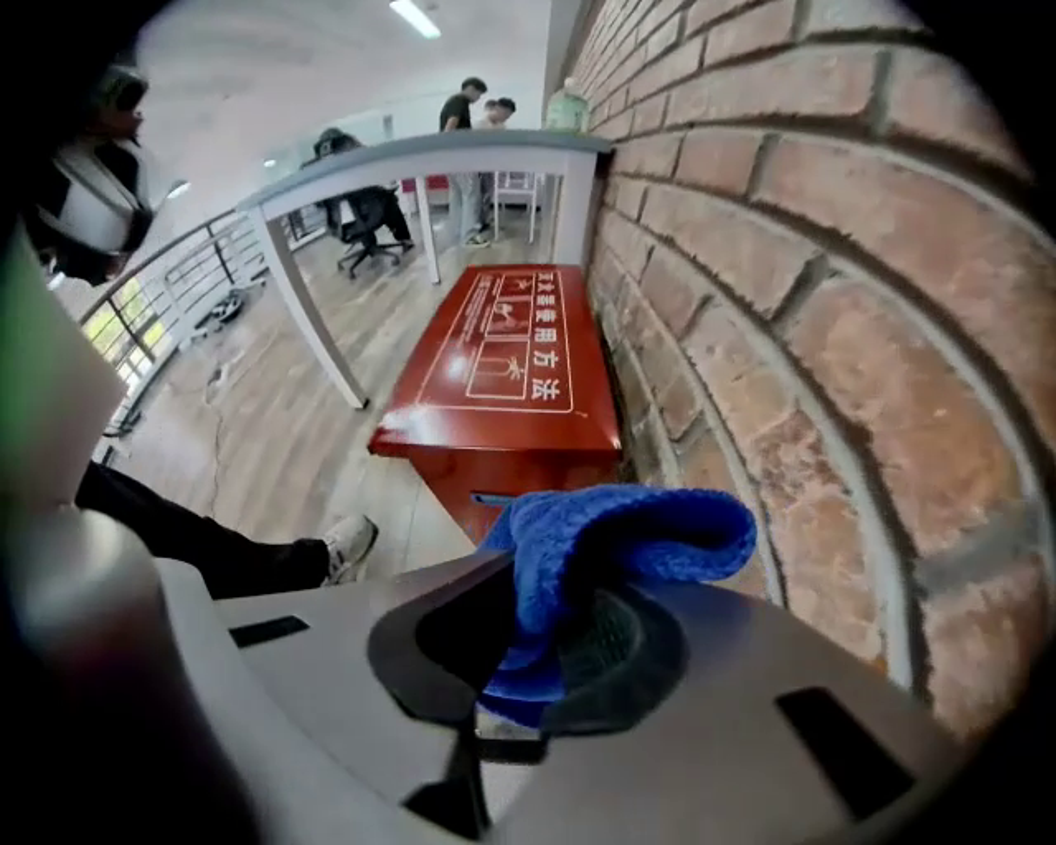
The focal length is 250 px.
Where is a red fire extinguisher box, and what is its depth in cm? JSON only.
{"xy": [500, 410], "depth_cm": 18.6}
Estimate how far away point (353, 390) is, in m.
0.796
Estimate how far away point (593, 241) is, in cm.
43.2
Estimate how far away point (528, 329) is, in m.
0.254
